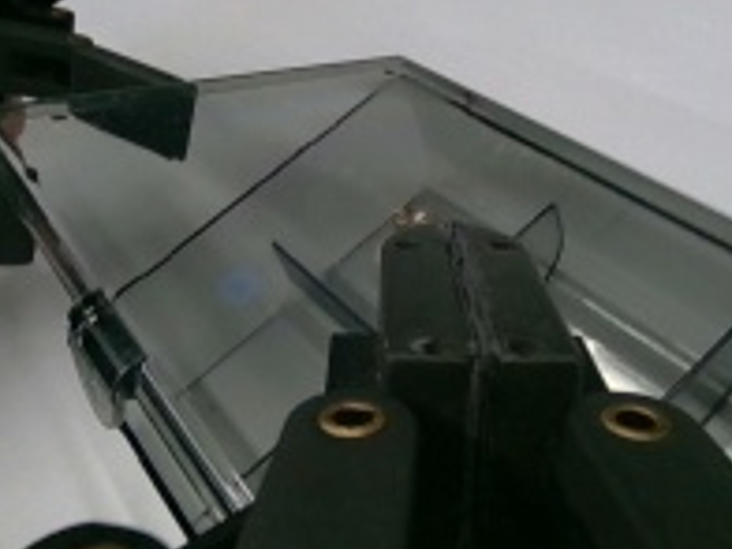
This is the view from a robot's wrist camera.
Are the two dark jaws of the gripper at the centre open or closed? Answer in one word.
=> Closed
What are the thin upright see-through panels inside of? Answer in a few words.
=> A clear box
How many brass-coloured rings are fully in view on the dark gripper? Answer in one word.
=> Two
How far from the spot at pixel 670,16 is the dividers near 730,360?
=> 16.1 cm
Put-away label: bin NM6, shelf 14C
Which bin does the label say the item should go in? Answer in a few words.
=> Bin NM6
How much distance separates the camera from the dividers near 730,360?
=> 18.2 cm
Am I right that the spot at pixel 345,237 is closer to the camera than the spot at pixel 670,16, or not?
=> yep
